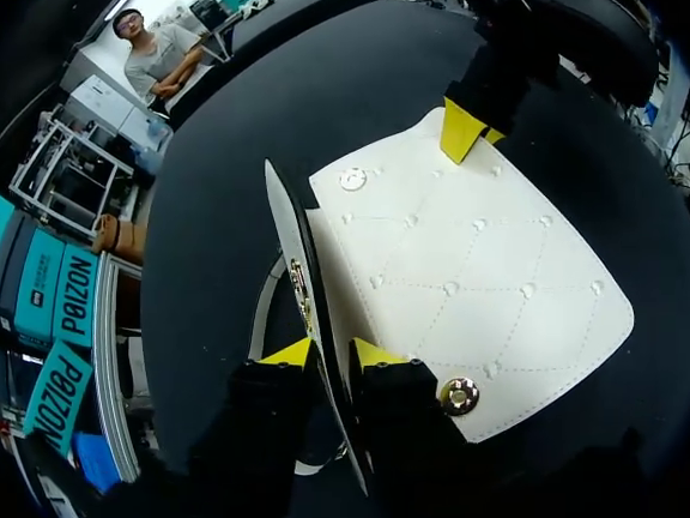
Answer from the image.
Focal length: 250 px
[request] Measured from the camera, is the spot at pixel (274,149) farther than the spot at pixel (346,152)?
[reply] Yes
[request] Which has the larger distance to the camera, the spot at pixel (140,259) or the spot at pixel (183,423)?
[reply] The spot at pixel (140,259)
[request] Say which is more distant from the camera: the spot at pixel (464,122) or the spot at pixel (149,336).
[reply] The spot at pixel (149,336)
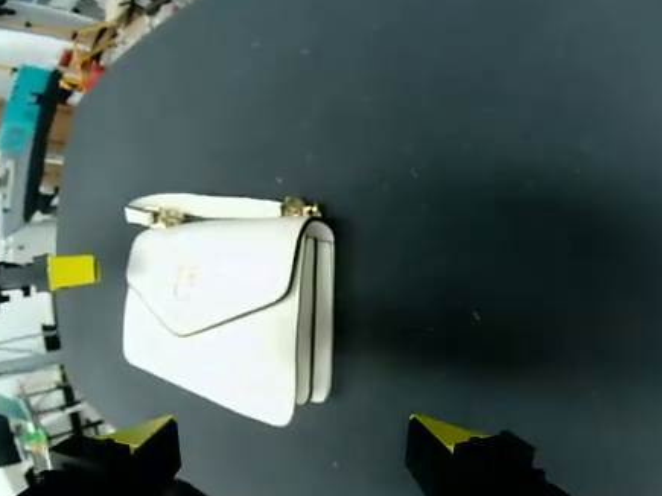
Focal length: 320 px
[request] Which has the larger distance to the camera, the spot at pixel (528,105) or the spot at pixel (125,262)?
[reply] The spot at pixel (125,262)
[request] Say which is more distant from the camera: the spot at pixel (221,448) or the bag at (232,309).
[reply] The spot at pixel (221,448)
